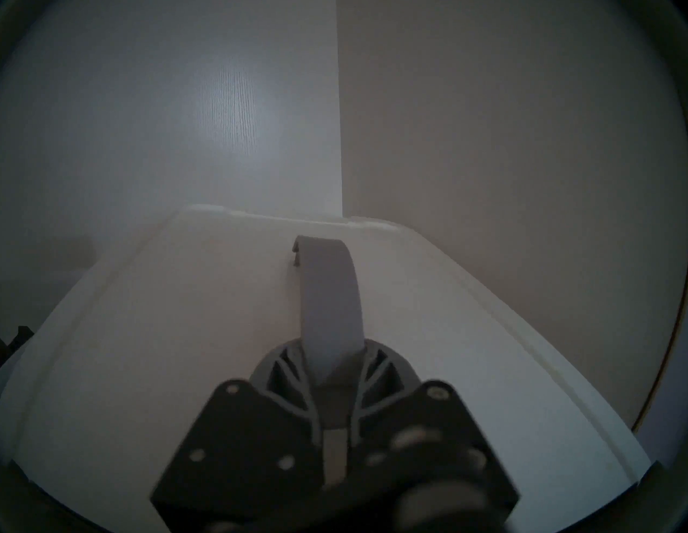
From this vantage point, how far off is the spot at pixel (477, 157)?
about 23.3 centimeters
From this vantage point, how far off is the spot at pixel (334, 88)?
about 49.5 centimeters
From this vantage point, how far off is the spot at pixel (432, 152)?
about 28.8 centimeters
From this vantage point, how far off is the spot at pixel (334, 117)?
about 50.8 centimeters
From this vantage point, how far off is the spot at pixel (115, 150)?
about 37.7 centimeters
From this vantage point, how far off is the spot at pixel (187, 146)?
about 42.4 centimeters
